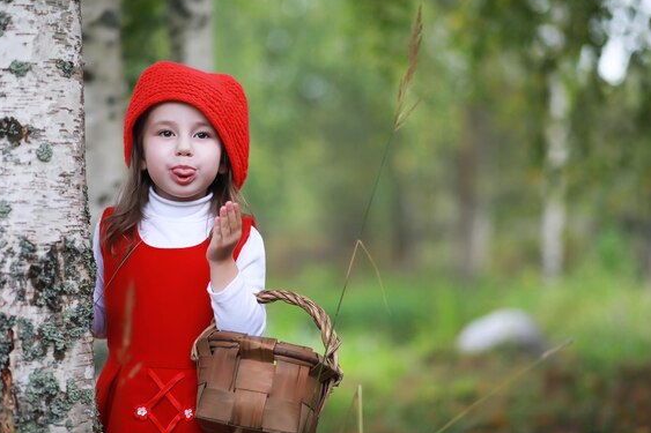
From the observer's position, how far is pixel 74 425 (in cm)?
198

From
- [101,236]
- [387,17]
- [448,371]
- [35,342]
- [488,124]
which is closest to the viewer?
[35,342]

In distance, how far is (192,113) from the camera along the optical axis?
88.8 inches

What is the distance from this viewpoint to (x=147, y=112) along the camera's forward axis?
2.30 metres

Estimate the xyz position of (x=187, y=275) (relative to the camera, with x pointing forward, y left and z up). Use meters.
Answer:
(2.26, 0.36, -0.15)

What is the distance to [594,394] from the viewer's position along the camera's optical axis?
21.1 feet

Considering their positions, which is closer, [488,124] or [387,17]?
[387,17]

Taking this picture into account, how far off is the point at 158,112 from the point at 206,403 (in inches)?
29.7

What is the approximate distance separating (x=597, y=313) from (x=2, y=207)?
982 centimetres

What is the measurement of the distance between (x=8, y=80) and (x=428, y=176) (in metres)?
24.6

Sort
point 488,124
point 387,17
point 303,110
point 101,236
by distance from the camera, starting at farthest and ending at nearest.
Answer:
point 303,110 → point 488,124 → point 387,17 → point 101,236

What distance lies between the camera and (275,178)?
71.0 feet

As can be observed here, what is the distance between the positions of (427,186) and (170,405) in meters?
24.4

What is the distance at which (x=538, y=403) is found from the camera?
19.6ft

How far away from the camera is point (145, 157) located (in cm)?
235

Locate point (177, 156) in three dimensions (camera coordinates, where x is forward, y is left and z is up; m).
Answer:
(2.25, 0.38, 0.15)

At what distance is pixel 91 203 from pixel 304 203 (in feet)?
93.4

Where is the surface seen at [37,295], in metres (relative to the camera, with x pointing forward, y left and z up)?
(1.95, 0.64, -0.18)

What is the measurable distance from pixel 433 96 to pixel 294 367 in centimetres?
1410

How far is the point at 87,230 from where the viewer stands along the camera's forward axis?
2063mm

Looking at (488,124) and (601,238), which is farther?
(488,124)

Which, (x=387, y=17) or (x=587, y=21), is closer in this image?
(x=587, y=21)

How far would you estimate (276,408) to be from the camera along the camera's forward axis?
204 centimetres
